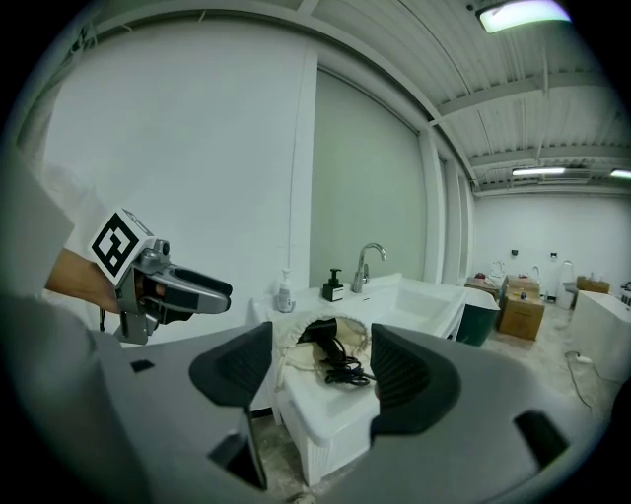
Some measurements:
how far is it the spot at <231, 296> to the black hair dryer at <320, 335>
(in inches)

15.4

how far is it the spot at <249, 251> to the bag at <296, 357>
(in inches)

16.5

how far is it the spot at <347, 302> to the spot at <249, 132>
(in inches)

34.2

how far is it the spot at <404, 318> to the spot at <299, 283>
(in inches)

23.7

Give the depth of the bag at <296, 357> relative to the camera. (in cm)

28.2

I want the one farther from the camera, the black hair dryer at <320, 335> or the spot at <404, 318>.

spot at <404, 318>

